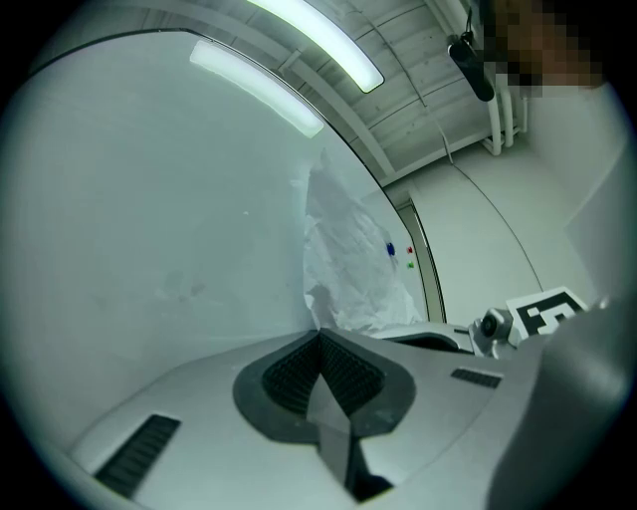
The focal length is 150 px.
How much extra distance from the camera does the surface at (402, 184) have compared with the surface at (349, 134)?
0.8 ft
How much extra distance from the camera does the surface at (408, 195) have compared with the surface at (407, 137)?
0.9 ft
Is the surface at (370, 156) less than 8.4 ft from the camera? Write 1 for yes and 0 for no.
1
